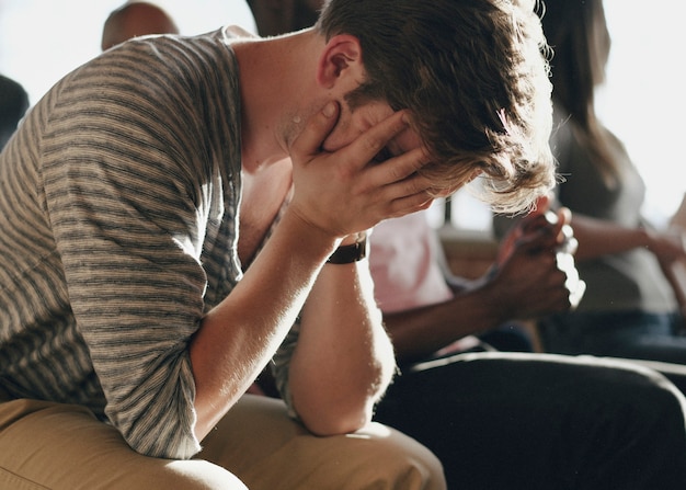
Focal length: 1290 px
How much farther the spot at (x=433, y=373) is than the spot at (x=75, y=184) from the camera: 0.5 m.
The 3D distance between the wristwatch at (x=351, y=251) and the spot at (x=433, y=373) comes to 0.3 m.
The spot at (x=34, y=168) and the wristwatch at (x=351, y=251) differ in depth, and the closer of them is the spot at (x=34, y=168).
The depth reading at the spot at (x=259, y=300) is 1.4 m.
